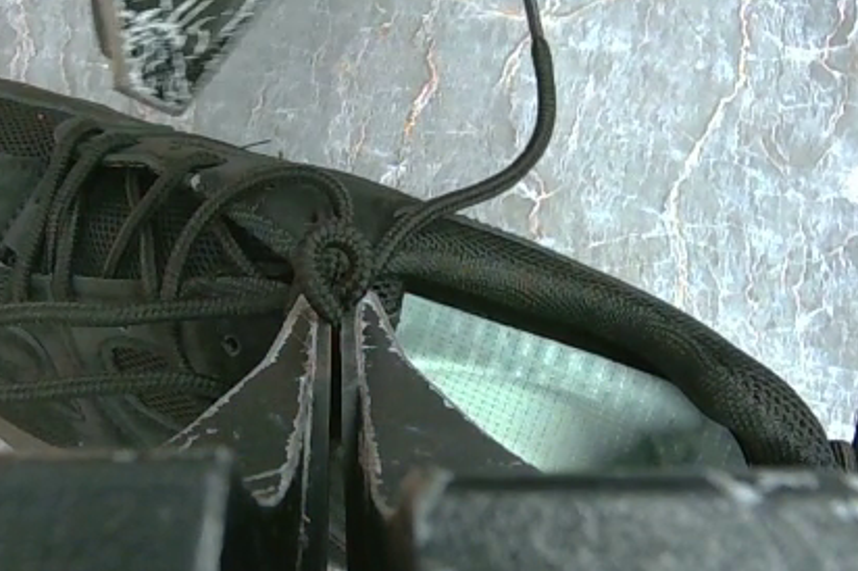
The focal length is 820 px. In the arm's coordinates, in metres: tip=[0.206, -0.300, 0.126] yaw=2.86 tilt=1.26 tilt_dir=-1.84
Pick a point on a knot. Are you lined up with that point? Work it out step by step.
Knot: at (334, 257)
Where the gripper would land if it went straight down: (364, 405)
Error right in the image ≈ -0.001 m
Error up in the image ≈ 0.010 m
Image right, in the arm's axes = (cos(yaw), sin(yaw)) = (cos(2.86), sin(2.86)) = (-0.961, 0.278)
Image up, in the arm's axes = (-sin(yaw), cos(yaw)) = (-0.278, -0.961)
Move = error right × image right + error up × image up = -0.001 × (-0.961, 0.278) + 0.010 × (-0.278, -0.961) = (-0.002, -0.010) m
Target = tip + move = (0.206, -0.300) + (-0.002, -0.010) = (0.204, -0.310) m
Distance to move = √((-0.002)² + (-0.010)²) = 0.010 m
Lined up (within 0.02 m)? 0.010 < 0.02, so yes
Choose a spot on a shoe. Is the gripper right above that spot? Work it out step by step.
Shoe: at (84, 267)
Where the gripper would land if it went straight down: (364, 405)
Error right in the image ≈ -0.061 m
Error up in the image ≈ 0.020 m
Image right, in the arm's axes = (cos(yaw), sin(yaw)) = (cos(2.86), sin(2.86)) = (-0.961, 0.278)
Image up, in the arm's axes = (-sin(yaw), cos(yaw)) = (-0.278, -0.961)
Move = error right × image right + error up × image up = -0.061 × (-0.961, 0.278) + 0.020 × (-0.278, -0.961) = (0.053, -0.036) m
Target = tip + move = (0.206, -0.300) + (0.053, -0.036) = (0.259, -0.336) m
Distance to move = √(0.053² + (-0.036)²) = 0.064 m
Lined up (within 0.02 m)? 0.064 ≥ 0.02, so no
